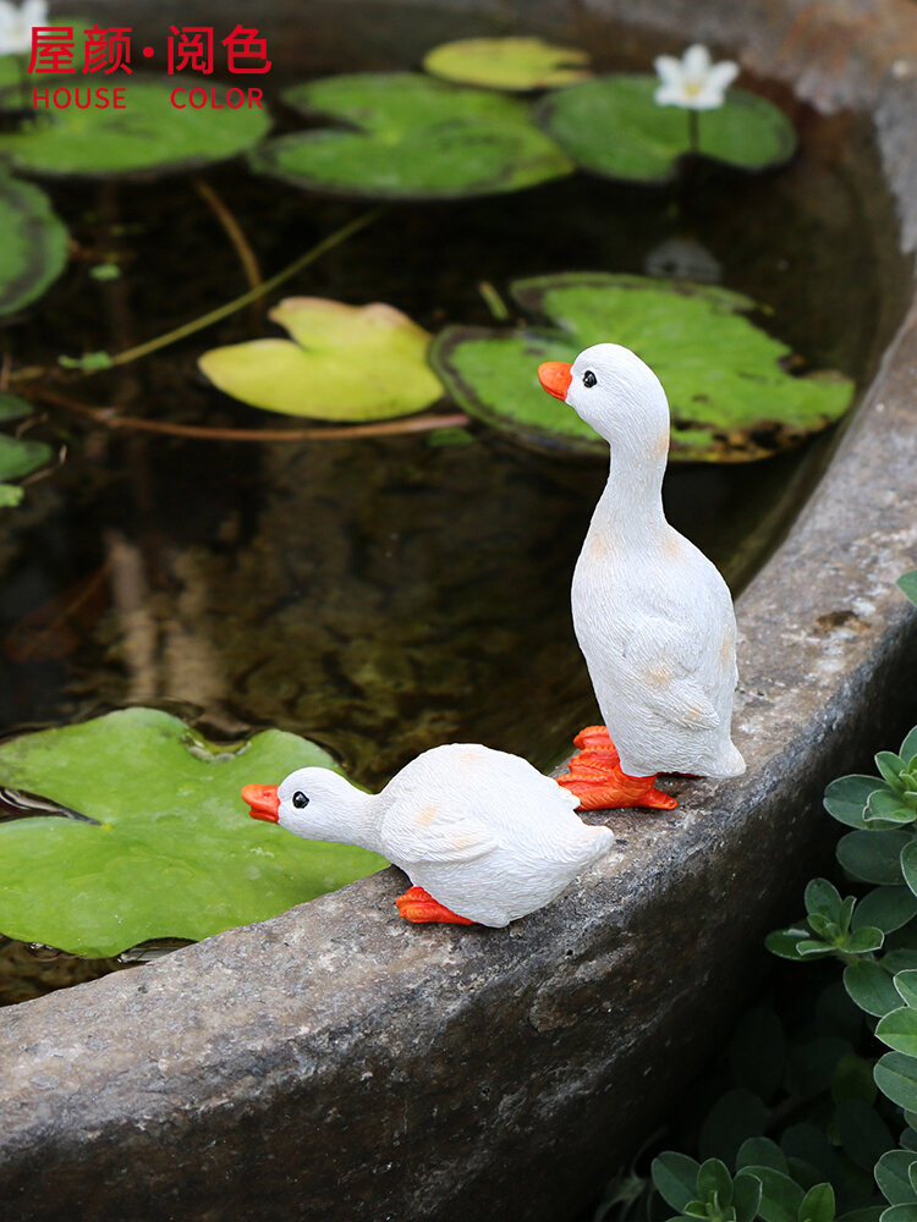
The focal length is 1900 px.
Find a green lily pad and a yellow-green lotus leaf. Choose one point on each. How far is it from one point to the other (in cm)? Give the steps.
Green lily pad: at (668, 339), depth ≈ 70.2 cm
Yellow-green lotus leaf: at (330, 363), depth ≈ 70.3 cm
Difference in the image plane ≈ 12.5 cm
Depth difference = 70.3 - 70.2 = 0.1 cm
Straight-line distance = sqrt(difference in the image plane^2 + depth difference^2) = sqrt(12.5^2 + 0.1^2) = 12.5 cm
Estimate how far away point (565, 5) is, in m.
0.940
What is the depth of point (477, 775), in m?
0.462
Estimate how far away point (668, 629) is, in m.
0.472
